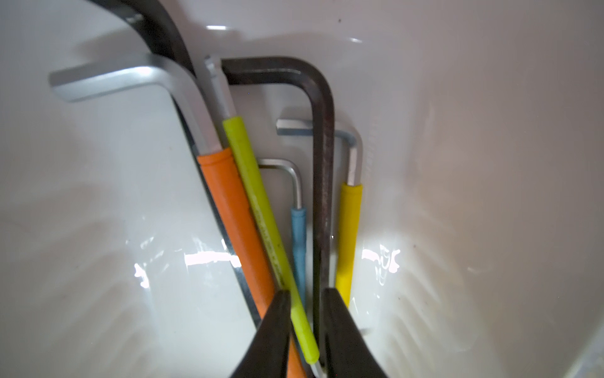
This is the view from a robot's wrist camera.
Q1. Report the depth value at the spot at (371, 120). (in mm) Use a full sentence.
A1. The spot at (371, 120) is at a depth of 89 millimeters.

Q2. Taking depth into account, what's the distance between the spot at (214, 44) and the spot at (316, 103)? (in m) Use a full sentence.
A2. The actual distance between the spot at (214, 44) and the spot at (316, 103) is close to 0.041 meters.

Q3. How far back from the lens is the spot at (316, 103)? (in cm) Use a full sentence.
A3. From where the picture was taken, the spot at (316, 103) is about 7.3 centimeters away.

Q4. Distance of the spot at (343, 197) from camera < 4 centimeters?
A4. No.

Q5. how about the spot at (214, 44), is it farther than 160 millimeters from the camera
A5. No.

